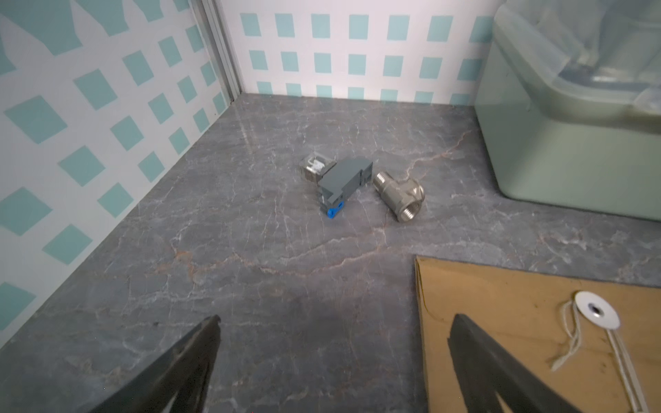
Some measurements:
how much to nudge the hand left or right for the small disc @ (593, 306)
0.192 meters to the right
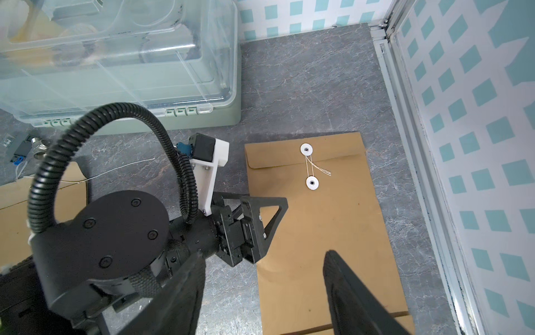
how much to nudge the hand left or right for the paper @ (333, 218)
0.132 meters to the right
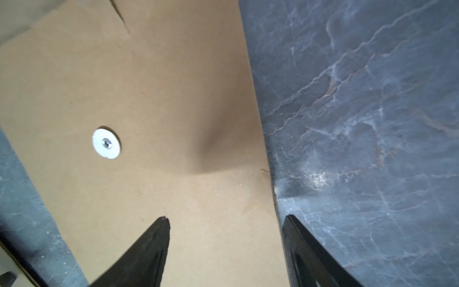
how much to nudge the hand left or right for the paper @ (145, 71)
0.055 meters to the left
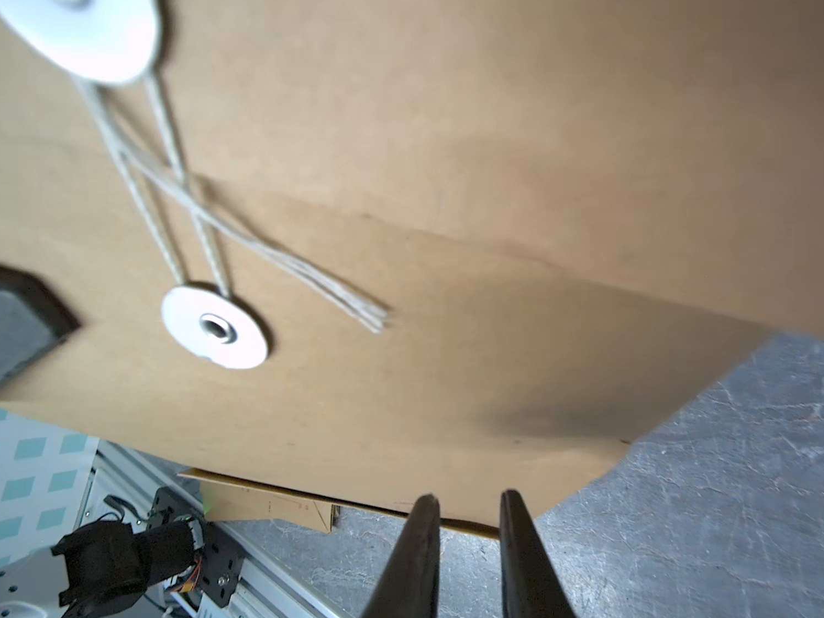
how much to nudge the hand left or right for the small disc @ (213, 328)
0.063 meters to the left
